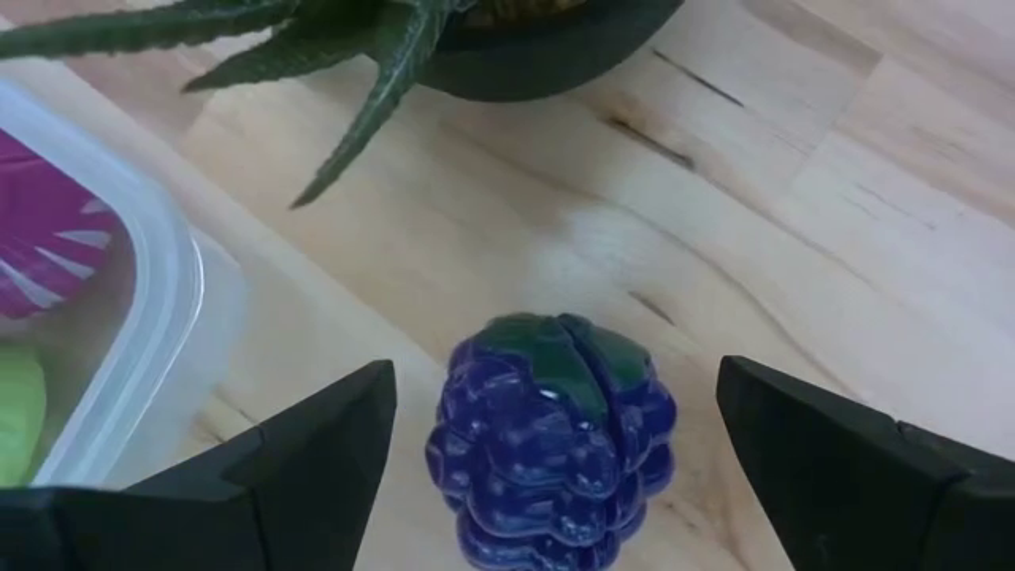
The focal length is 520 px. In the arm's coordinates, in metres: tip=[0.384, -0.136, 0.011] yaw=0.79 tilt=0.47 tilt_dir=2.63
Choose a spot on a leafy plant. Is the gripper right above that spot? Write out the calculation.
Leafy plant: at (325, 30)
Where the gripper would land: (559, 375)
Offset right in the picture ≈ -0.029 m
Offset up in the picture ≈ 0.050 m
Picture right, in the arm's axes = (cos(yaw), sin(yaw)) = (cos(0.79), sin(0.79)) = (0.704, 0.710)
Picture up, in the arm's axes = (-sin(yaw), cos(yaw)) = (-0.710, 0.704)
Move = offset right × picture right + offset up × picture up = -0.029 × (0.704, 0.710) + 0.050 × (-0.710, 0.704) = (-0.056, 0.015) m
Target = tip + move = (0.384, -0.136) + (-0.056, 0.015) = (0.328, -0.121) m
Length of the move = √((-0.056)² + 0.015²) = 0.058 m
Lined up (within 0.02 m)? 0.058 ≥ 0.02, so no
